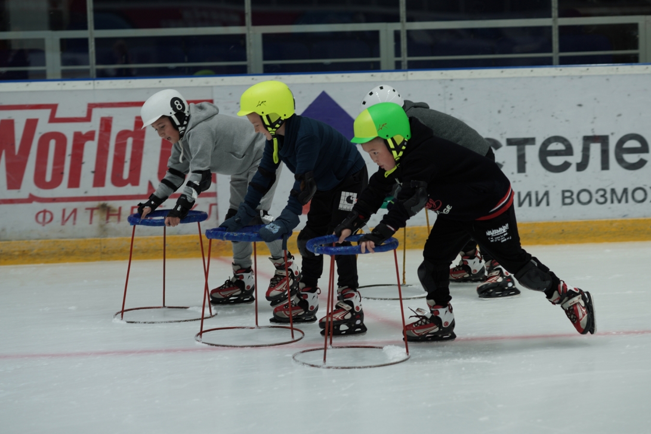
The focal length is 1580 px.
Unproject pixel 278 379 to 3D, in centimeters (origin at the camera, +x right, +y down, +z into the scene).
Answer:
(-20, 68, 666)

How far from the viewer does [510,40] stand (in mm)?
16474

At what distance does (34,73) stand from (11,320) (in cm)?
645

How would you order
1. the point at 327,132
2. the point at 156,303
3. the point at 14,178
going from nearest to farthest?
the point at 327,132, the point at 156,303, the point at 14,178

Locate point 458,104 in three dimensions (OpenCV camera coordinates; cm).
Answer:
(129, -109, 1529)

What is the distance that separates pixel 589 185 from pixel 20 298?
6.27m

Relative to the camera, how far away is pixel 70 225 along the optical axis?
14814 millimetres

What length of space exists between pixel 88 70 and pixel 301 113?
217 cm

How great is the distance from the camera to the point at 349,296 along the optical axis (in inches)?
330

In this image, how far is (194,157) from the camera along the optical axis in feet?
31.1

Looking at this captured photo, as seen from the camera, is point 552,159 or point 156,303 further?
point 552,159

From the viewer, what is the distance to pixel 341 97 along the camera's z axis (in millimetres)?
15279

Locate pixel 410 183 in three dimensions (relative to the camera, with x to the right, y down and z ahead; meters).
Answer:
(0.38, -0.15, 7.03)

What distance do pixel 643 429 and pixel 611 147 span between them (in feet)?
34.0

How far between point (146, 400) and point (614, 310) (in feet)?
12.2

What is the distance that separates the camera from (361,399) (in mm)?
5985

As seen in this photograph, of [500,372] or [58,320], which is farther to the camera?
[58,320]

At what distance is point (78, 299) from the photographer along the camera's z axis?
11.0 metres

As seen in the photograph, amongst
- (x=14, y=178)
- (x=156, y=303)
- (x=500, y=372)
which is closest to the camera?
(x=500, y=372)

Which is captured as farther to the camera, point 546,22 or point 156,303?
point 546,22

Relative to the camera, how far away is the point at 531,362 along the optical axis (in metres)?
6.94

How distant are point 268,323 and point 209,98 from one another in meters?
6.30

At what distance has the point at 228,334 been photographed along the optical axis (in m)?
8.58
